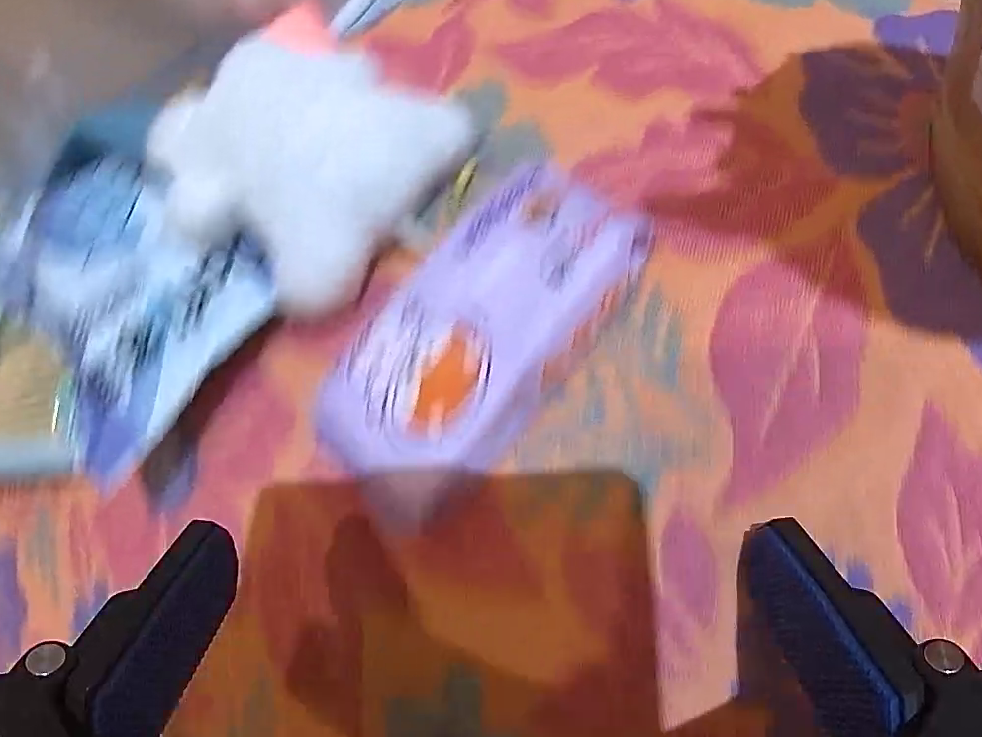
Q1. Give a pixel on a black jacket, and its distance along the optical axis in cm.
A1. Not in frame

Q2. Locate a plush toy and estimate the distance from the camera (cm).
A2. (312, 164), 15 cm

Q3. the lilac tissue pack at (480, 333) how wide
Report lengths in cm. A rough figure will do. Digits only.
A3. 4

